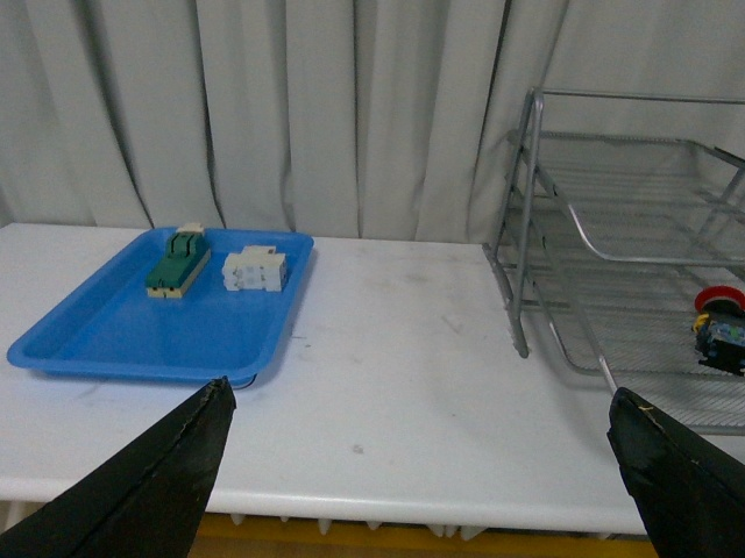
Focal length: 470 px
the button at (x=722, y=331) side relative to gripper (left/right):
Right.
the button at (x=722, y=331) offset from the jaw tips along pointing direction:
9 in.
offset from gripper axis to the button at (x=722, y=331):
Right by 11 in, down by 6 in.
